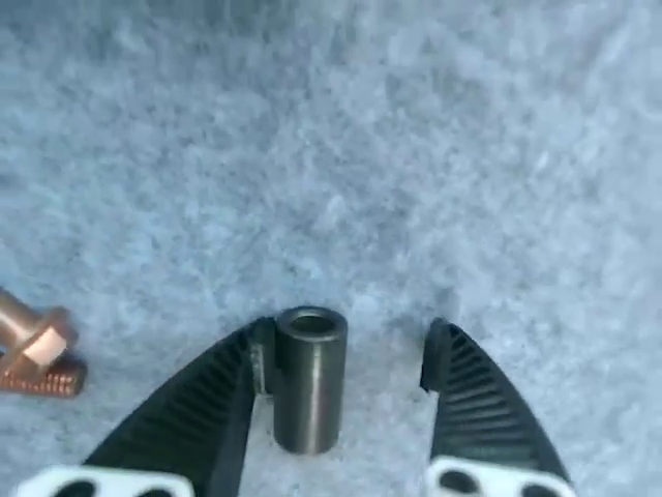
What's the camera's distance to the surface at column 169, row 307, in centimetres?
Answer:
11.4 centimetres
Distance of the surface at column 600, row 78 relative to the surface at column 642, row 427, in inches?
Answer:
3.8 inches
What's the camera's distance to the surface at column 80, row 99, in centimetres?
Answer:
9.9 centimetres
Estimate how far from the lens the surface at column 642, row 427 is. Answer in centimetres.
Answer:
13.2 centimetres
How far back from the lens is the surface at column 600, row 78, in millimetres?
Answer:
102 millimetres
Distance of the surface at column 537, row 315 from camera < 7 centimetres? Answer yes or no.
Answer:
no
